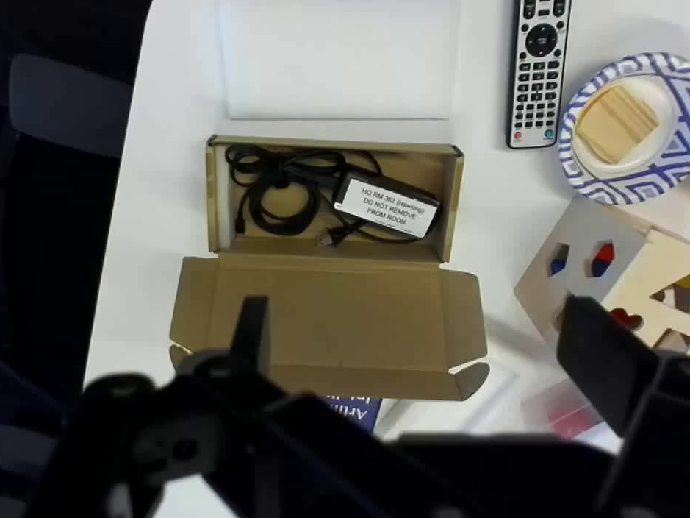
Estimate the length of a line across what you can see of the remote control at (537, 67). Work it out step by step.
True size ≈ 4.9 cm
Edges: (512, 66), (563, 69)
Size in pixels = sqrt((563 - 512)^2 + (69 - 66)^2) = 51 px
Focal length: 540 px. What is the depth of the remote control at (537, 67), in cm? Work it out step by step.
Depth = focal length * true size / size in pixels = 540 * 4.9 / 51 = 51.9 cm
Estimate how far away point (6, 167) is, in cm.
94.1
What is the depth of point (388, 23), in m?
0.528
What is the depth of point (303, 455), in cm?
8.4
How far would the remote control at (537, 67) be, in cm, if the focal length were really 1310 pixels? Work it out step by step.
Depth = focal length * true size / size in pixels = 1310 * 4.9 / 51 = 125.9 cm
